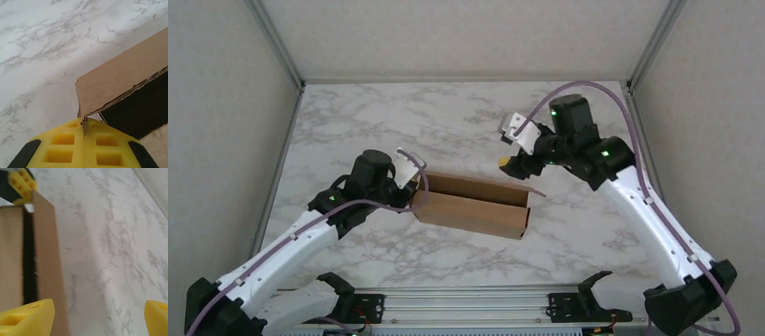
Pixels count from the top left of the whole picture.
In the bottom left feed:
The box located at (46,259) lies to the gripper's left.
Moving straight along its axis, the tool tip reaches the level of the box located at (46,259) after 11.6 centimetres.
